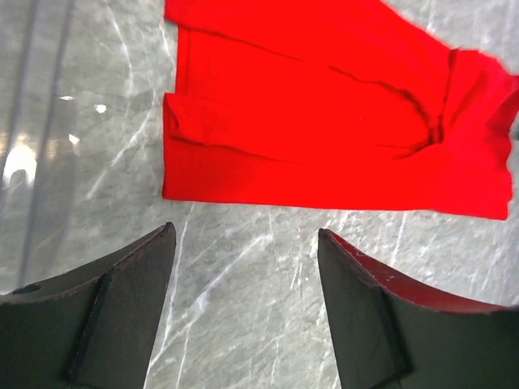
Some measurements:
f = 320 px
Operator: Sideways move to line up with the red cloth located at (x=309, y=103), please. Round it. Spell it out.
Robot: right: six centimetres
Operator: If the end effector travels 50 centimetres straight along where it's pointed, does it stop short of the red cloth? (yes/no)
Robot: no
